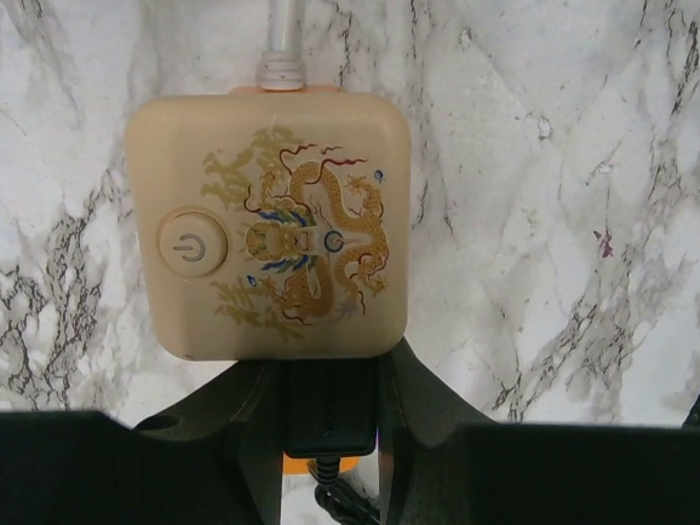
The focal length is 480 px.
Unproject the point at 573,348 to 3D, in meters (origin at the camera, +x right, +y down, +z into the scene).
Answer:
(0.105, 0.041, 0.220)

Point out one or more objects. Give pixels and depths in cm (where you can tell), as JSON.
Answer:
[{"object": "cream cube", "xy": [274, 218], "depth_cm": 9.4}, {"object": "white cord", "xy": [283, 18]}, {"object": "black cable", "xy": [346, 502]}, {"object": "black plug", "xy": [328, 421], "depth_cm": 12.3}]

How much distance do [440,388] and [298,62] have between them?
0.12 metres

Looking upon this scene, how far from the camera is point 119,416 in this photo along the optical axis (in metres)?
0.23

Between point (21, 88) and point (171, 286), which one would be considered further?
point (21, 88)

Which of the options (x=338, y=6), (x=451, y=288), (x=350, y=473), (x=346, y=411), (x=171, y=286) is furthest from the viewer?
(x=350, y=473)

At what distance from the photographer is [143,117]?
8.9cm

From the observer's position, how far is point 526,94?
0.561 feet

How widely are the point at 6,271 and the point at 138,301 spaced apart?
0.05 metres

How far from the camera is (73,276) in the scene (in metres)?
0.20

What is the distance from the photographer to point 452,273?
201 mm

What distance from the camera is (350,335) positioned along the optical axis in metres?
0.10

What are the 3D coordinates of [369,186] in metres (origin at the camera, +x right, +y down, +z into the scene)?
(0.004, -0.015, 0.093)

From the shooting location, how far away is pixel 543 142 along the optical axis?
0.586 ft

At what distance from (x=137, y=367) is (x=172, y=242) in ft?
0.48

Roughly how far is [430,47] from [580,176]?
7.7 cm

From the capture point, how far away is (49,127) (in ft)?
0.56

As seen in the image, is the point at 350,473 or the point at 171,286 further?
the point at 350,473
